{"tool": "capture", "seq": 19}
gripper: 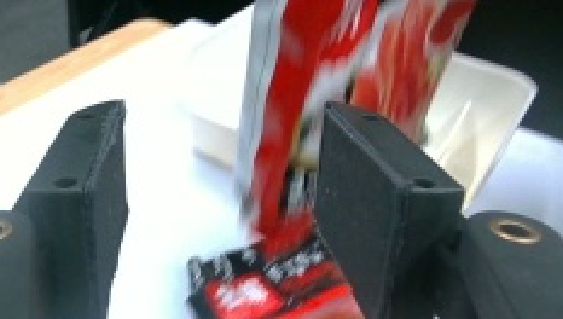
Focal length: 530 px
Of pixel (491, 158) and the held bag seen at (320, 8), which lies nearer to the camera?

the held bag seen at (320, 8)

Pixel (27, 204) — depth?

2.8 in

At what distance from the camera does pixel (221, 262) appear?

13.5 in

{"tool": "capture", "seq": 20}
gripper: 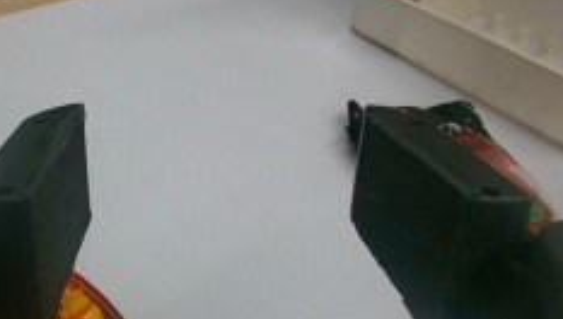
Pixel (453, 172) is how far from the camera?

3.4 in

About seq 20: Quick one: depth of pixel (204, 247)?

10.7 in

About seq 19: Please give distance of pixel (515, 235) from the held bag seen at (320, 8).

4.8 in

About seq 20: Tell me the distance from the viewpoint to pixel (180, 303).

9.6 in

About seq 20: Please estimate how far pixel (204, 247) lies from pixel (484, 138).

8.6 in

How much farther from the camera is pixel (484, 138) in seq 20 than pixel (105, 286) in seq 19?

11.9 in

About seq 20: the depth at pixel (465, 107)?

16.1 in

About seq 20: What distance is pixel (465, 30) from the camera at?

16.2 in

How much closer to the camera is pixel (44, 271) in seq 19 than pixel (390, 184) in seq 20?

1.1 in

